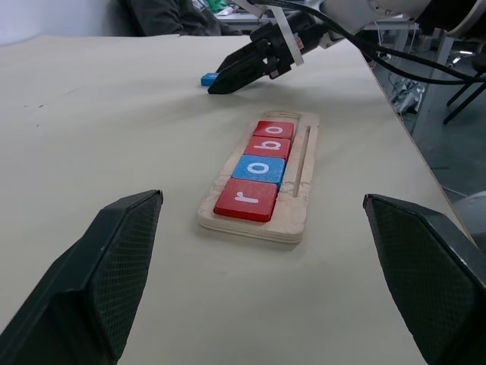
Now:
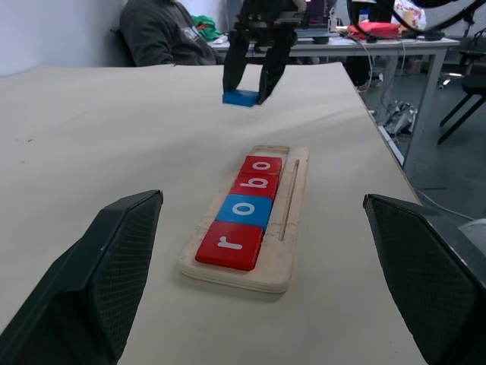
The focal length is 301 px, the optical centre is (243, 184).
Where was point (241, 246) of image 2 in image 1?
[257, 201]
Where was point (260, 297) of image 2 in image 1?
[275, 247]
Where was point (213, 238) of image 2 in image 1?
[230, 193]
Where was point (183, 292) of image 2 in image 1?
[202, 241]
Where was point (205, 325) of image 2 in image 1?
[225, 268]
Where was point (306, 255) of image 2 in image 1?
[319, 211]
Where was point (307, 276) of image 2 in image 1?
[320, 229]
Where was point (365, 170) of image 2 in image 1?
[375, 137]
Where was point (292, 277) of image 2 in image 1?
[306, 230]
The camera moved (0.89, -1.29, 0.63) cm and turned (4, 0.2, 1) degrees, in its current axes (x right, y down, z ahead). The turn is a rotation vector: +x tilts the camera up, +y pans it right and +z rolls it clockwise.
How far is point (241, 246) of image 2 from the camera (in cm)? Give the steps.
Same point in image 1: (257, 201)
Lens distortion: small
Without the rotation = (257, 201) rotated by (-4, -0.2, -1) degrees = (257, 222)
Parallax in y = 222 − 246 = -24 px
Pixels from centre = 222 − 184 = 38 px
Depth = (focal length × move down − pixels from centre × move ahead) / parallax = (301 × (-1.29) − 38 × 0.63) / (-24) = (-388.29 − 23.94) / (-24) = -412.23 / (-24) = 17.2 cm
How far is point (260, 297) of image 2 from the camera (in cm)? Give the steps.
Same point in image 1: (275, 247)
Lens distortion: small
Without the rotation = (275, 247) rotated by (-4, -0.2, -1) degrees = (276, 269)
Parallax in y = 269 − 297 = -28 px
Pixels from centre = 269 − 184 = 85 px
Depth = (focal length × move down − pixels from centre × move ahead) / parallax = (301 × (-1.29) − 85 × 0.63) / (-28) = (-388.29 − 53.55) / (-28) = -441.84 / (-28) = 15.8 cm
